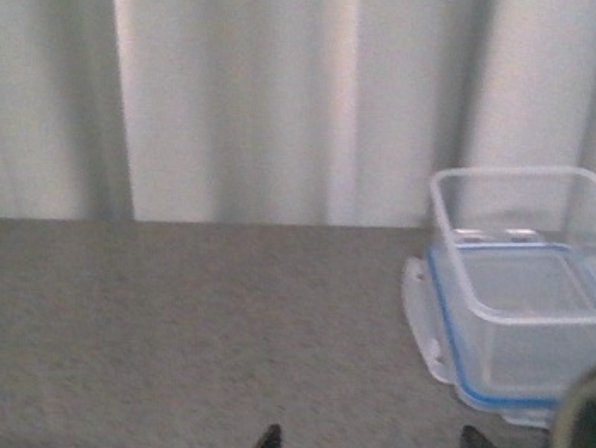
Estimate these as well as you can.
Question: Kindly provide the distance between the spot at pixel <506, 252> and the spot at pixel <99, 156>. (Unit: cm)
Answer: Estimated: 38.2 cm.

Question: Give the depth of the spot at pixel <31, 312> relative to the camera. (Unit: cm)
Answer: I'd say 51.5 cm.

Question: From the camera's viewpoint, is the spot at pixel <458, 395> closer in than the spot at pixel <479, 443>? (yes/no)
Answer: no

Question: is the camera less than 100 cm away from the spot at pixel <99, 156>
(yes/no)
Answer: yes

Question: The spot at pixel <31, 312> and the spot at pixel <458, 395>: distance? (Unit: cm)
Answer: About 32.2 cm apart.

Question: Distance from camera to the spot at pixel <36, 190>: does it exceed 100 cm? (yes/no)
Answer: no

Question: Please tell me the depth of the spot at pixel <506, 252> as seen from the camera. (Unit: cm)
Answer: Approximately 59.0 cm.

